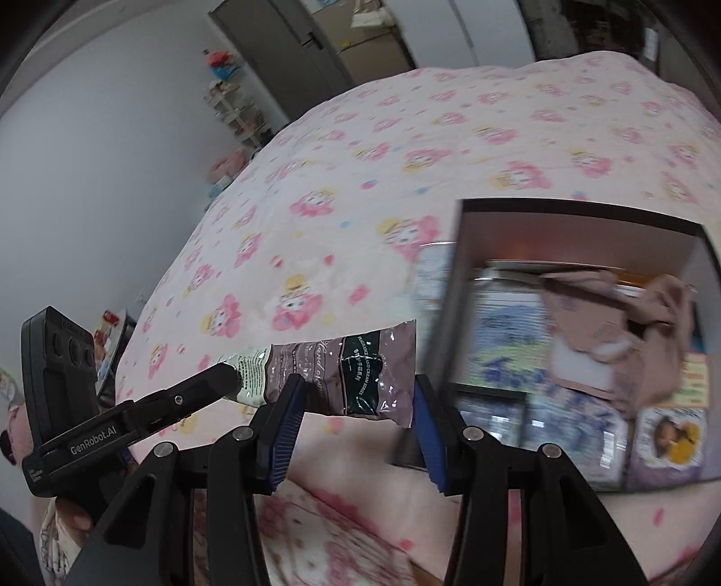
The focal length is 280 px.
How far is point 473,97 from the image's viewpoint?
0.546 meters

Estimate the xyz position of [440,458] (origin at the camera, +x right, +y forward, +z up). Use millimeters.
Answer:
(23, 66, -41)

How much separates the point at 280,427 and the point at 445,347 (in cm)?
16.3

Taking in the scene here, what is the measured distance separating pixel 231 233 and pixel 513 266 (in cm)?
62.4

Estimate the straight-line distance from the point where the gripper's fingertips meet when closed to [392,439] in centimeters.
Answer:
15.6

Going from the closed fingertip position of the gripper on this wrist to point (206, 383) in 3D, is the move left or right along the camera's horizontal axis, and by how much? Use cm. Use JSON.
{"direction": "left", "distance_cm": 7.4}

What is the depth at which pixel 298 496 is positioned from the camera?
23.6 cm

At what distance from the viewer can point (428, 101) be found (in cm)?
62.7

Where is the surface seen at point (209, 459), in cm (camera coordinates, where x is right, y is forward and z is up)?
(-4.1, 6.1, -4.2)

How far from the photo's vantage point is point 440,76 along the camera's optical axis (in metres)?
0.694

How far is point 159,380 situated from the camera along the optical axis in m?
0.437

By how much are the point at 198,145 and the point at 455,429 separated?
8.254 feet

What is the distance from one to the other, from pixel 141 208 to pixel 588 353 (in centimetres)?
230.8

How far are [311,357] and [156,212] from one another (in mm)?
2185

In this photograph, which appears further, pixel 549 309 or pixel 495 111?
pixel 495 111

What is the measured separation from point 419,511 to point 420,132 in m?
0.690

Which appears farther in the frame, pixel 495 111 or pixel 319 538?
pixel 495 111

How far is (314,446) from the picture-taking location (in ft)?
0.903

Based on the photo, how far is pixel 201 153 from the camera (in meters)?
1.761

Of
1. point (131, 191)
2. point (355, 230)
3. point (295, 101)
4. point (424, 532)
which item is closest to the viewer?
point (424, 532)

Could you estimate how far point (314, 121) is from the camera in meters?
0.888

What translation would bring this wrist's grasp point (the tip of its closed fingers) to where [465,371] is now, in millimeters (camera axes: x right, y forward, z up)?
(94, 97, -18)

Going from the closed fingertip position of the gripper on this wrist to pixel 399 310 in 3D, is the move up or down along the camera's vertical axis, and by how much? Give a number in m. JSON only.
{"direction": "up", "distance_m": 0.035}

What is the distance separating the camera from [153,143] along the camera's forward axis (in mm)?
1402

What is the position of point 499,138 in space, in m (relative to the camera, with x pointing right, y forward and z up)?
(0.279, 0.416, 0.332)

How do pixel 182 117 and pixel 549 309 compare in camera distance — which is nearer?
pixel 549 309

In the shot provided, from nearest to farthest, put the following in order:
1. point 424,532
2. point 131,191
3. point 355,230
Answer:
1. point 424,532
2. point 355,230
3. point 131,191
